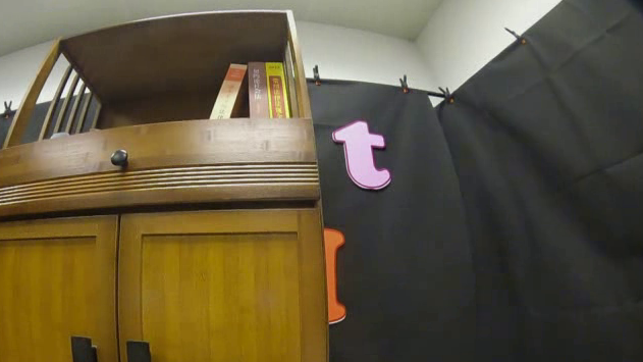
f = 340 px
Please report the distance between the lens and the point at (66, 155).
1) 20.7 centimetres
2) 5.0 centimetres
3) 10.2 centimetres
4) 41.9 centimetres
4
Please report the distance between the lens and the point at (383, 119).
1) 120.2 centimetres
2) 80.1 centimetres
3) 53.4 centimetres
1
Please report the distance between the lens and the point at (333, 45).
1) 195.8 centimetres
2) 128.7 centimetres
1
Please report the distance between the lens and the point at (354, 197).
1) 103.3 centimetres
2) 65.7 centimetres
1
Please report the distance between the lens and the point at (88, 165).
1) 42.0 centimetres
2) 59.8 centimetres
1
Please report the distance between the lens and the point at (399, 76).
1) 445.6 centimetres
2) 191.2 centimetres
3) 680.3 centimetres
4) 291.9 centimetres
2
